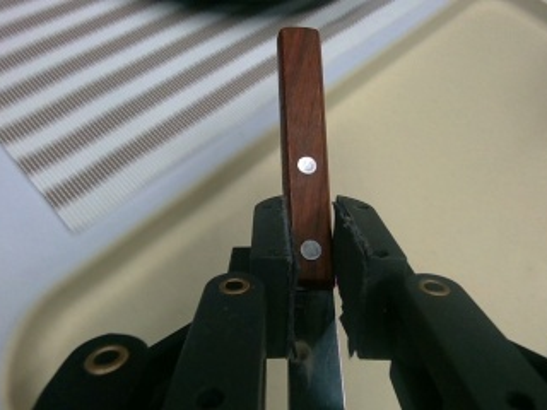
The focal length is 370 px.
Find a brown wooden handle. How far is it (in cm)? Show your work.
Pixel: (299, 43)
Opposite edges: (283, 159), (326, 157)
Span in pixels = √((326 - 283)² + (159 - 157)²) = 43 px
True span ≈ 1.1 cm
Depth = focal length · true span / span in pixels = 370 · 1.1 / 43 = 9.5 cm
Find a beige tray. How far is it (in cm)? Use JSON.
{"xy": [486, 120], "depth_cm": 21.7}
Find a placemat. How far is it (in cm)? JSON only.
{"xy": [103, 84], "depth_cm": 19.9}
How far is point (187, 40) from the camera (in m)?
0.22
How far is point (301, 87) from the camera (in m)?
0.10
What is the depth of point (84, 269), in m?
0.14
